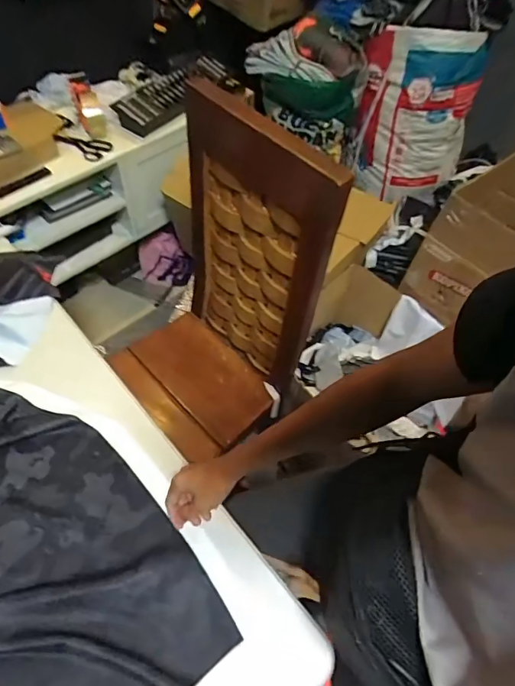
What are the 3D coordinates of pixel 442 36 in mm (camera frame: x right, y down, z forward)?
(464, -772, 1113)

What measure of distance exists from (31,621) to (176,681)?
20.8 centimetres

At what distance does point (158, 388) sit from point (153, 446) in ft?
1.318

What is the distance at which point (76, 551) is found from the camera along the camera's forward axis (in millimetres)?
652

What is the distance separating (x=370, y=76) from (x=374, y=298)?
636mm

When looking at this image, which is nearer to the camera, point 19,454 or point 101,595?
point 101,595

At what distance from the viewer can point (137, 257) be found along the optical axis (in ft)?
6.220

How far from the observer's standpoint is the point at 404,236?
4.651 ft

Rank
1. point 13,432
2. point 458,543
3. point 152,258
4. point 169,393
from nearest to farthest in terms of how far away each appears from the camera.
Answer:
point 458,543, point 13,432, point 169,393, point 152,258

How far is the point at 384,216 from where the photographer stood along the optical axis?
1323 millimetres

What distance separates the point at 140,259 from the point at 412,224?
1081mm

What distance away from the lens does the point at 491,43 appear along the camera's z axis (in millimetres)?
1176

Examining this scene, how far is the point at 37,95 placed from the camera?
136.2 cm

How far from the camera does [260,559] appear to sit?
663 mm

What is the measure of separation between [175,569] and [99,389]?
331 millimetres

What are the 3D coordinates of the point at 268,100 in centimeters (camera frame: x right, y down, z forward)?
(3.3, -72.3, 131.8)

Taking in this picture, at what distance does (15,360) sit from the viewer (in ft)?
2.671

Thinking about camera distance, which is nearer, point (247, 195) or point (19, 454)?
point (19, 454)

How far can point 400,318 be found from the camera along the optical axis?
1263mm

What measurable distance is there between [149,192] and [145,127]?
198mm

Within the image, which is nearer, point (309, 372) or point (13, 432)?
point (13, 432)

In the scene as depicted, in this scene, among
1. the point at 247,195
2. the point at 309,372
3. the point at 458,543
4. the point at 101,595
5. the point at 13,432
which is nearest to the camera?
the point at 458,543

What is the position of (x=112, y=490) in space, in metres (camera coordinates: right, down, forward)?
(-0.228, 0.233, 0.697)
